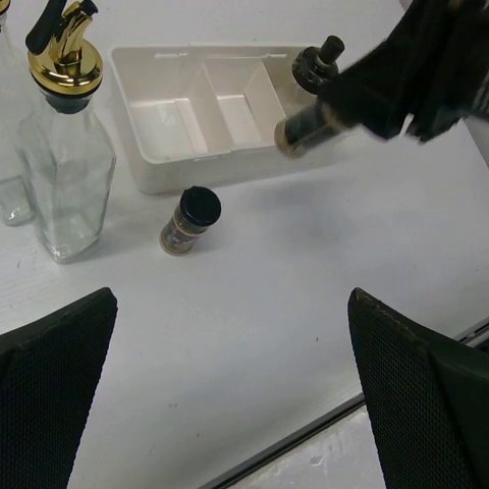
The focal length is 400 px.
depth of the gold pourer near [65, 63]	19.0 centimeters.
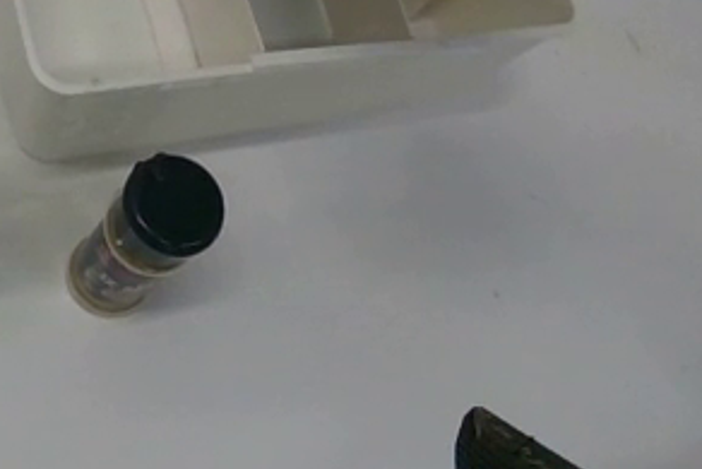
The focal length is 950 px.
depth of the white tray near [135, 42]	49.0 centimeters.
